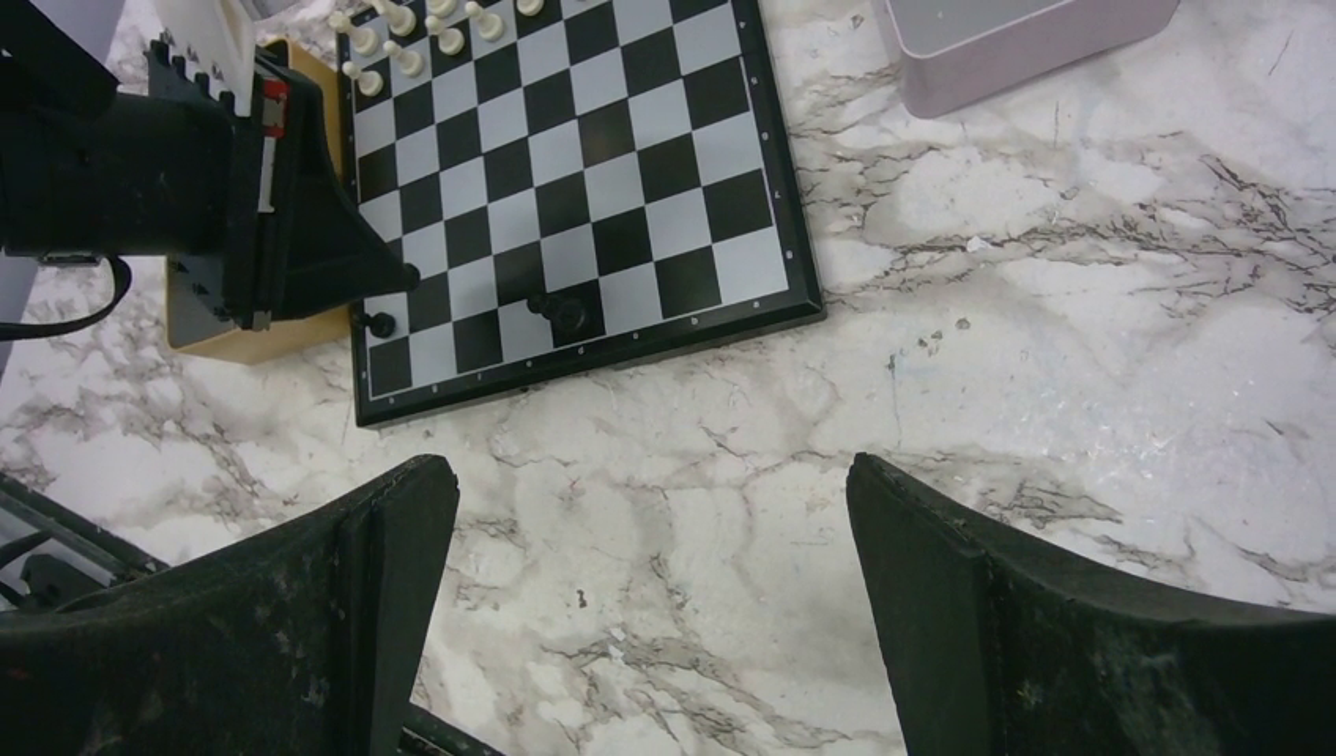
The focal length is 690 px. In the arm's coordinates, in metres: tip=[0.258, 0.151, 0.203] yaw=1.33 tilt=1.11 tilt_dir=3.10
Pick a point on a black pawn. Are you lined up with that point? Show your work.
Black pawn: at (377, 323)
Spot straight below the gripper: (809, 498)
Error right in the image ~ -0.247 m
Error up in the image ~ 0.106 m
Image right, in the arm's axes = (cos(yaw), sin(yaw)) = (cos(1.33), sin(1.33)) = (0.238, 0.971)
Image up, in the arm's axes = (-sin(yaw), cos(yaw)) = (-0.971, 0.238)
Move = error right * image right + error up * image up = -0.247 * (0.238, 0.971) + 0.106 * (-0.971, 0.238) = (-0.162, -0.215) m
Target = tip + move = (0.258, 0.151) + (-0.162, -0.215) = (0.096, -0.064) m
Distance to move = sqrt((-0.162)**2 + (-0.215)**2) = 0.269 m
Lined up (within 0.02 m)? 0.269 >= 0.02, so no
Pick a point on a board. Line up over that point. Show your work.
Board: at (572, 164)
Spot straight below the gripper: (809, 498)
Error right in the image ~ -0.117 m
Error up in the image ~ 0.182 m
Image right, in the arm's axes = (cos(yaw), sin(yaw)) = (cos(1.33), sin(1.33)) = (0.238, 0.971)
Image up, in the arm's axes = (-sin(yaw), cos(yaw)) = (-0.971, 0.238)
Move = error right * image right + error up * image up = -0.117 * (0.238, 0.971) + 0.182 * (-0.971, 0.238) = (-0.205, -0.070) m
Target = tip + move = (0.258, 0.151) + (-0.205, -0.070) = (0.053, 0.081) m
Distance to move = sqrt((-0.205)**2 + (-0.070)**2) = 0.217 m
Lined up already (within 0.02 m)? 0.217 >= 0.02, so no
